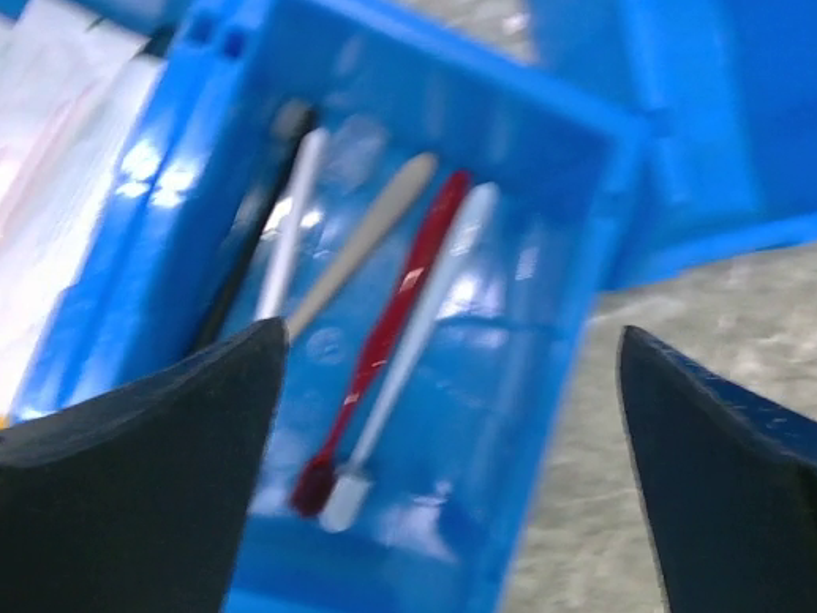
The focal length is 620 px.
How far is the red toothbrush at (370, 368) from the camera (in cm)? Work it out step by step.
True size ≈ 18.2 cm
Opposite edges: (300, 514), (465, 173)
Size in pixels = sqrt((465 - 300)^2 + (514 - 173)^2) = 379 px
Distance from the camera = focal length * true size / size in pixels = 620 * 18.2 / 379 = 29.8 cm
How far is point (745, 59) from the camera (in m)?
0.366
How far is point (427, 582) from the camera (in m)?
0.265
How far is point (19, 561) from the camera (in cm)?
6.4
